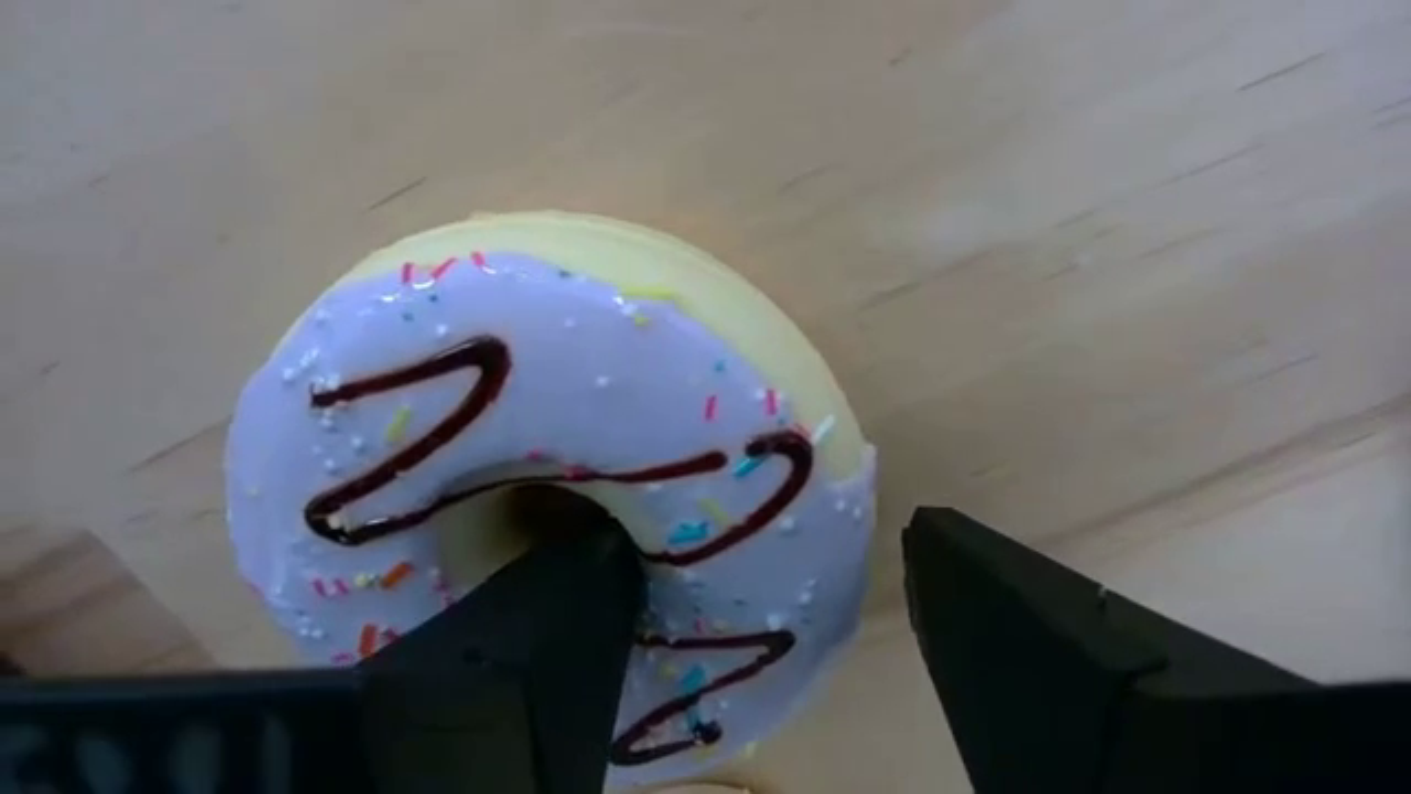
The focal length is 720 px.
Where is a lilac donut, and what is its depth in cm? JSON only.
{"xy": [550, 422], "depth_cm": 7.6}
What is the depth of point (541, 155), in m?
0.094
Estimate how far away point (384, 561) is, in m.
0.086
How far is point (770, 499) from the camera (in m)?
0.080
